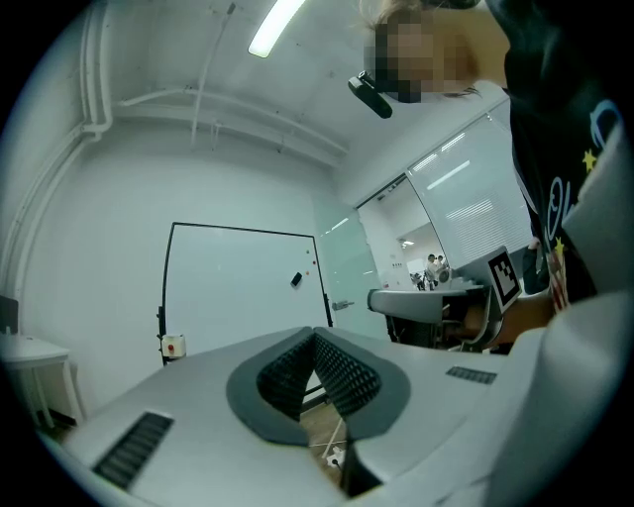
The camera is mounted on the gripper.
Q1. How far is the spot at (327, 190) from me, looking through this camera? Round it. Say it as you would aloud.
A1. Two hundred thirty-eight centimetres

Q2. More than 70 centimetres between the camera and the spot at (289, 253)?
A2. Yes

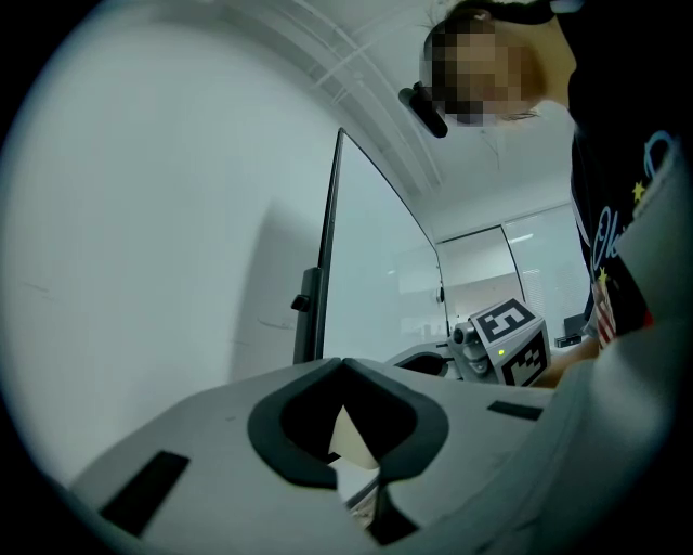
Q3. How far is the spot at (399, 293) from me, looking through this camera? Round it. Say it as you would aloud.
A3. Fifty centimetres

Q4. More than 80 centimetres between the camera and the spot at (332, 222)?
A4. No

